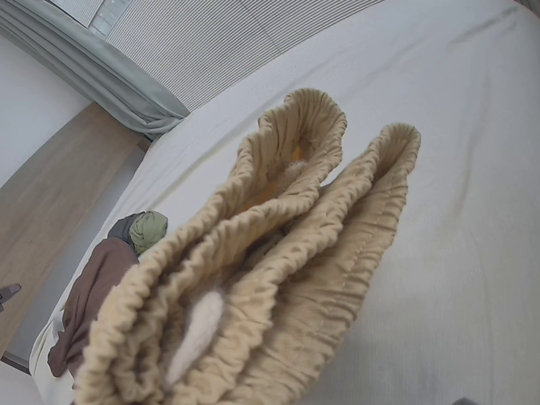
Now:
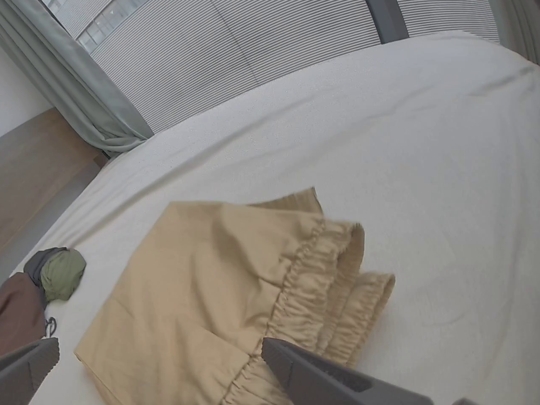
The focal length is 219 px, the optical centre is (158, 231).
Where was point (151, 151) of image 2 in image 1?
[195, 126]
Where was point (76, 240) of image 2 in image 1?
[150, 206]
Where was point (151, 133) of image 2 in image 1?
[188, 111]
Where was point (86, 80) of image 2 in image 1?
[121, 72]
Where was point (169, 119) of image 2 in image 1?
[199, 95]
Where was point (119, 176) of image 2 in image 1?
[171, 152]
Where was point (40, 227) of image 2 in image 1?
[104, 207]
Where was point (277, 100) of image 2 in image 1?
[300, 67]
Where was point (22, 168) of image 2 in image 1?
[78, 159]
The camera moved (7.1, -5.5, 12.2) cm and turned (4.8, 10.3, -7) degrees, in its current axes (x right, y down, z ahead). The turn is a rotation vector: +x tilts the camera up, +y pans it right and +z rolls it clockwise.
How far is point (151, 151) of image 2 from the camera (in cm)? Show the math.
In image 1: (195, 126)
Lens distortion: too large to triangulate
Estimated depth: about 83.9 cm
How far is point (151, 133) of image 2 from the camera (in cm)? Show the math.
In image 1: (188, 111)
Lens distortion: too large to triangulate
Estimated depth: about 117.2 cm
